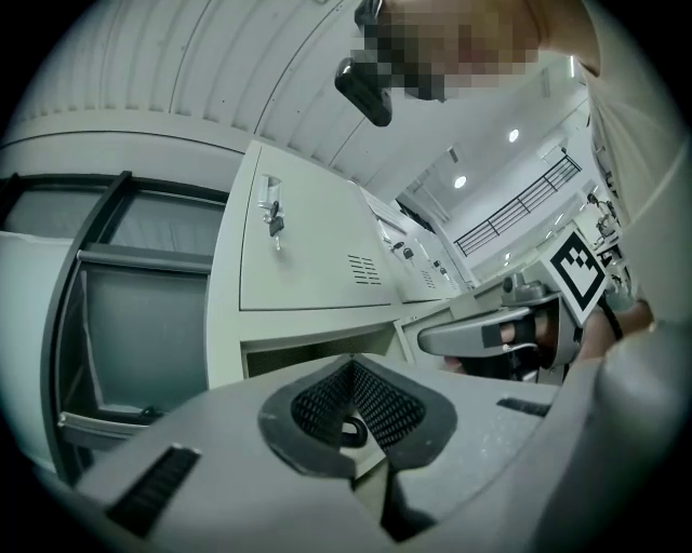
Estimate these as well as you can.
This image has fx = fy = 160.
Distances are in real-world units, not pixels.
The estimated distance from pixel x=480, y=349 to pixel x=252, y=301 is 9 inches.
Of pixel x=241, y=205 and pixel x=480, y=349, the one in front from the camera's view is pixel x=480, y=349.
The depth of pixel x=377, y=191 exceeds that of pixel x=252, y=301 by 55 inches.
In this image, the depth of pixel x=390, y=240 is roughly 17 inches.
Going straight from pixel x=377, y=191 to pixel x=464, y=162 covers 185 inches.
